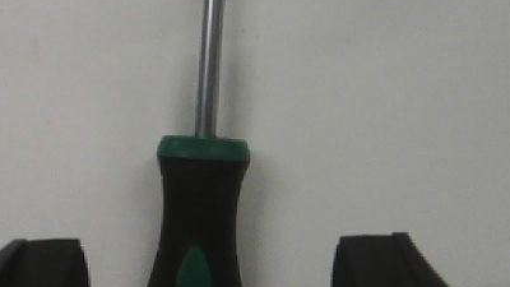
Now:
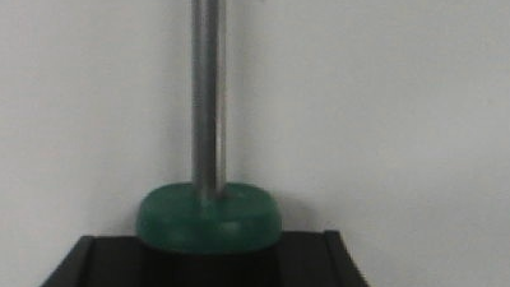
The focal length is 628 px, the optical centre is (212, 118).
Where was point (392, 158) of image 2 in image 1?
[354, 150]
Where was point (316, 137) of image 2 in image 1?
[304, 133]
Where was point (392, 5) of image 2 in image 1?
[353, 50]
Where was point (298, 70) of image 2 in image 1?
[293, 89]
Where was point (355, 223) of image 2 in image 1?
[330, 194]
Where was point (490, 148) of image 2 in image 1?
[420, 146]
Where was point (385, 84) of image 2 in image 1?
[349, 100]
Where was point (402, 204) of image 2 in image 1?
[362, 183]
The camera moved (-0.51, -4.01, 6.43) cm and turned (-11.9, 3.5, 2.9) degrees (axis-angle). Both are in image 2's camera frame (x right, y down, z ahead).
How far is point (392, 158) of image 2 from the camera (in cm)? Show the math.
In image 1: (354, 150)
Lens distortion: small
Without the rotation = (354, 150) rotated by (11.9, -3.5, -2.9) degrees = (314, 13)
Shift in y = 13 - 158 = -145 px
Pixels from centre = 13 - 118 = -105 px
Depth = (focal length * move down - pixels from centre * move ahead) / shift = (628 * (-4.01) - (-105) * 6.43) / (-145) = (-2518.28 - (-675.15)) / (-145) = -1843.13 / (-145) = 12.7 cm
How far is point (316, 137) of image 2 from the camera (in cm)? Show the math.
In image 1: (304, 133)
Lens distortion: small
Without the rotation = (304, 133) rotated by (11.9, -3.5, -2.9) degrees = (264, -2)
Shift in y = -2 - 137 = -139 px
Pixels from centre = -2 - 118 = -120 px
Depth = (focal length * move down - pixels from centre * move ahead) / shift = (628 * (-4.01) - (-120) * 6.43) / (-139) = (-2518.28 - (-771.6)) / (-139) = -1746.68 / (-139) = 12.6 cm
